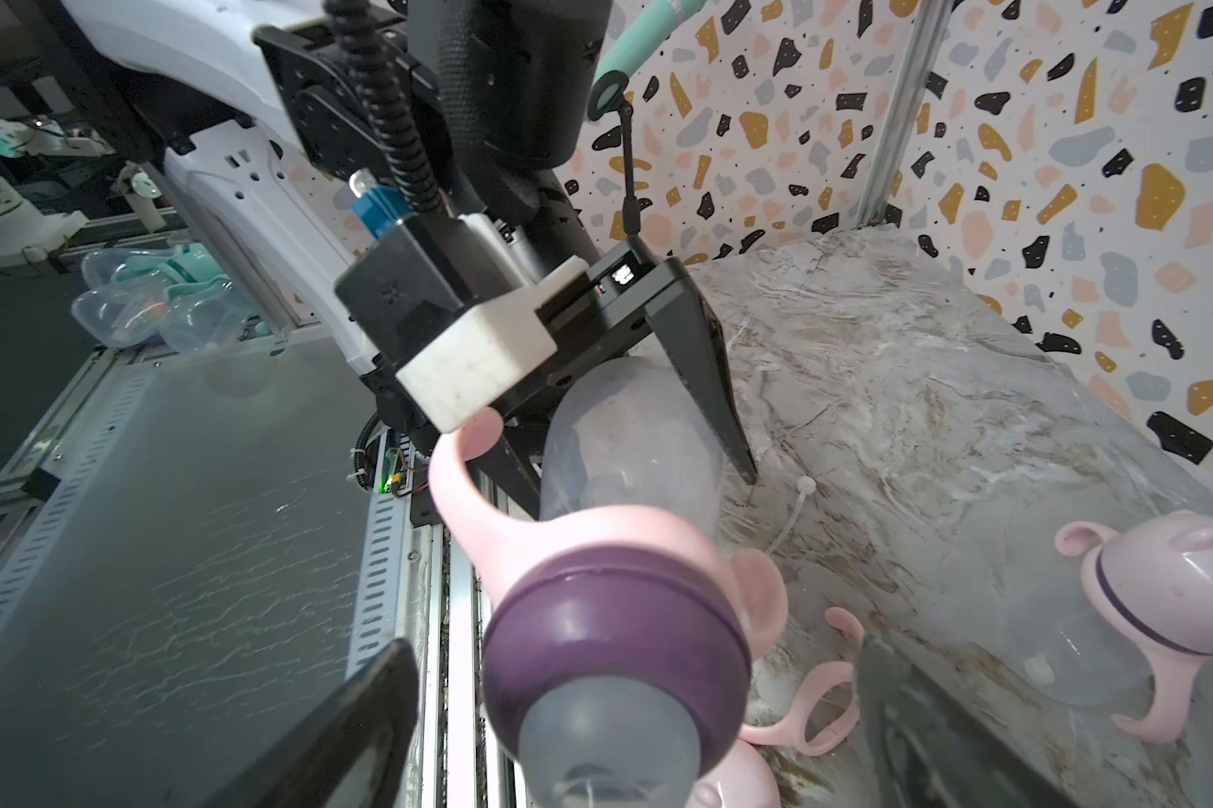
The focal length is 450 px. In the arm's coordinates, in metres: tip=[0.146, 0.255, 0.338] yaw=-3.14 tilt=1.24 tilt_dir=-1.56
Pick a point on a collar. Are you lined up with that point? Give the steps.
Collar: at (618, 637)
Going straight down, the gripper lands at: (641, 661)
Gap right in the picture ≈ -0.004 m
Gap up in the picture ≈ 0.000 m
Picture right, in the arm's axes = (cos(yaw), sin(yaw)) = (cos(-3.14), sin(-3.14)) = (-1.000, -0.002)
Picture up, in the arm's axes = (-sin(yaw), cos(yaw)) = (0.002, -1.000)
Move = gap right × picture right + gap up × picture up = -0.004 × (-1.000, -0.002) + 0.000 × (0.002, -1.000) = (0.004, 0.000) m
New position = tip + move = (0.146, 0.255) + (0.004, 0.000) = (0.150, 0.255) m
Distance to move = √(0.004² + 0.000²) = 0.004 m
Lined up (within 0.02 m)? 0.004 < 0.02, so yes
